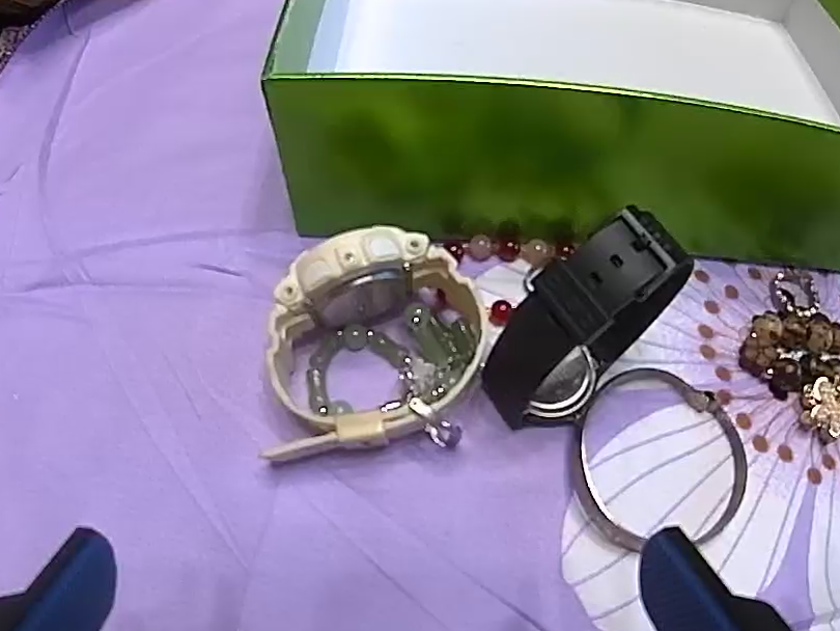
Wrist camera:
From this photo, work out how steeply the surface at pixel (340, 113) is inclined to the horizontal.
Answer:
90°
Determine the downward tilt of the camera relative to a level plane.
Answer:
58°
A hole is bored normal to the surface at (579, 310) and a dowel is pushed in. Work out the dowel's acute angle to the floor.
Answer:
44°
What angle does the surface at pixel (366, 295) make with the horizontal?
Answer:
84°
